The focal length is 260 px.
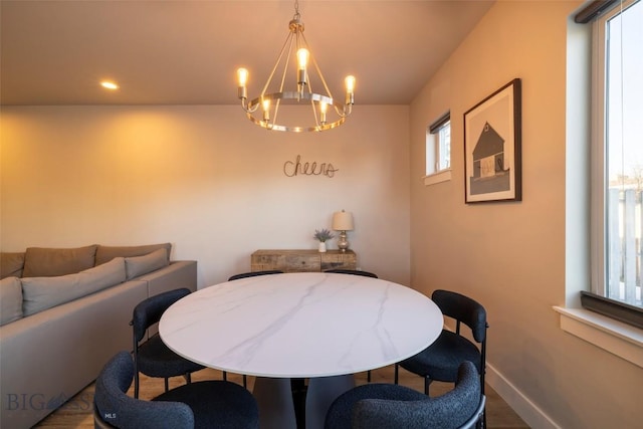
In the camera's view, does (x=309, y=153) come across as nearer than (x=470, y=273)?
No

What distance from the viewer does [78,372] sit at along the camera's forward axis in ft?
5.93

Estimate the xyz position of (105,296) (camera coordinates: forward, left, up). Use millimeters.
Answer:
(2041, 1665, -636)

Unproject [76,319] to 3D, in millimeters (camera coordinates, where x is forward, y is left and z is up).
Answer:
(1789, 1657, -714)

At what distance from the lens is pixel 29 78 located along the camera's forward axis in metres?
2.73

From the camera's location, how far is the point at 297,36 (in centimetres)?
188

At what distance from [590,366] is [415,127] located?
108 inches

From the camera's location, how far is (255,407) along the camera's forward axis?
1025 millimetres

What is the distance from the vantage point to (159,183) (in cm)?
350

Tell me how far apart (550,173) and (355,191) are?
7.45ft

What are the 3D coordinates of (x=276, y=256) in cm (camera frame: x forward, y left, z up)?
(309, 52, -49)

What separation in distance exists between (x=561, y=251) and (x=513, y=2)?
1498mm

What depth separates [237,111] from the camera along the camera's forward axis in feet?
11.4

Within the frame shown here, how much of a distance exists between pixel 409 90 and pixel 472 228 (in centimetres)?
184

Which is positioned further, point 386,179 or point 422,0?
point 386,179

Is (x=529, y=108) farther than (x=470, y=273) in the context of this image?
No

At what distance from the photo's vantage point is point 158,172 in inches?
138

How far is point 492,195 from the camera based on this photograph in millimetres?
1806

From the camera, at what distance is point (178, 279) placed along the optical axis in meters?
3.01

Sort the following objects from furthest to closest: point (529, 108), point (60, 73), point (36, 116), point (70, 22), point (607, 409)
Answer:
point (36, 116), point (60, 73), point (70, 22), point (529, 108), point (607, 409)

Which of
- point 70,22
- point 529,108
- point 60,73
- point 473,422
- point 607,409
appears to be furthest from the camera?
point 60,73

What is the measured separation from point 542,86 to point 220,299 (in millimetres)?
2078

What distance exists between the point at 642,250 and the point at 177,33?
3038 mm
